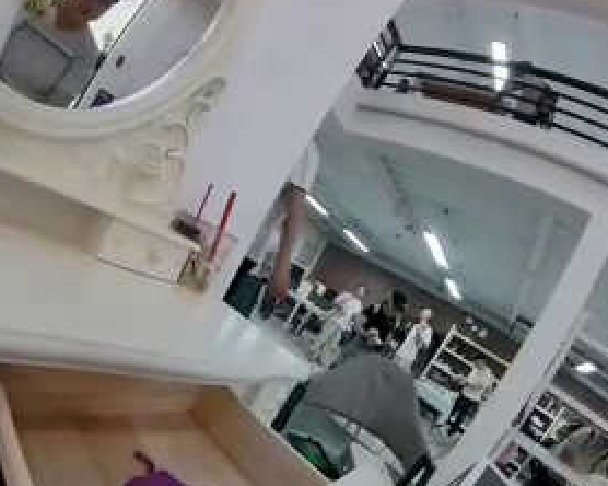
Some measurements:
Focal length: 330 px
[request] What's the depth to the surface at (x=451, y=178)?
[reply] ~3.15 meters
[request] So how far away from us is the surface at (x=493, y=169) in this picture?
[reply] ~2.58 meters
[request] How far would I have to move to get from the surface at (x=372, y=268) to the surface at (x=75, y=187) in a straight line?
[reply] ~4.45 meters
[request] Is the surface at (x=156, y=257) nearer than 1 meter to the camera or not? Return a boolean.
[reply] true
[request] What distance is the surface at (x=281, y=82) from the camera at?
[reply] ~0.85 meters
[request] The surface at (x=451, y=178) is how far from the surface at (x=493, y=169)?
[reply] ~0.58 meters
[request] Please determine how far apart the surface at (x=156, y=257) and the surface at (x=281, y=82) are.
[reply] ~0.54 meters
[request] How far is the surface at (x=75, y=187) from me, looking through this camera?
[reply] ~0.56 meters
